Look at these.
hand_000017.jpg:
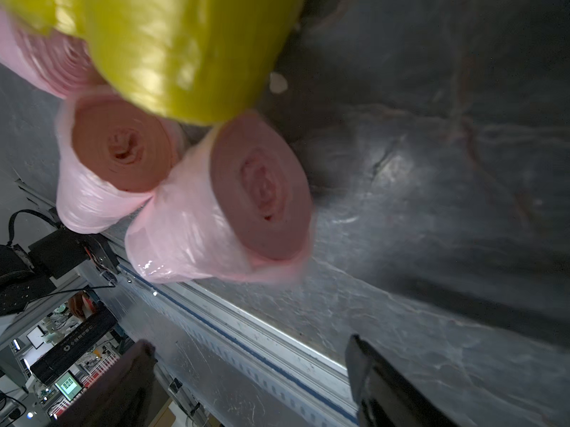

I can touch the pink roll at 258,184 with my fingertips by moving 0.0 inches right, 2.3 inches up and 0.7 inches forward.
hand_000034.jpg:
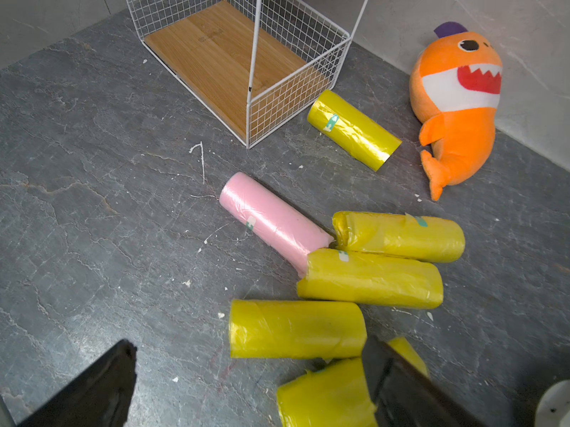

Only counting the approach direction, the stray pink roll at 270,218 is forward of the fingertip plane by 7.1 inches.
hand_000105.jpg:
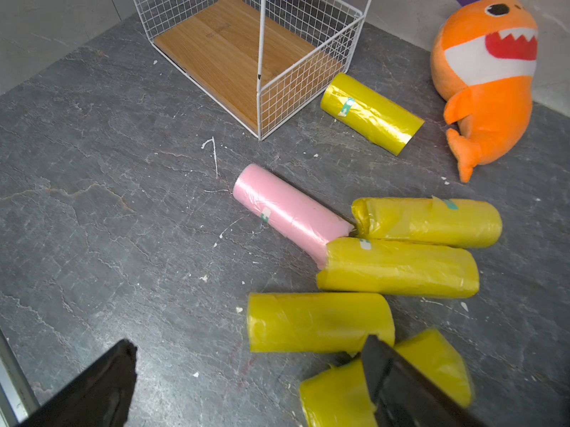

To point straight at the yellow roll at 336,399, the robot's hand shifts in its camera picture down.
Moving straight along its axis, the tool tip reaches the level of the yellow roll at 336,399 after 2.0 inches.
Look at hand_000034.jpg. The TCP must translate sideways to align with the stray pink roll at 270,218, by 0.6 inches right.
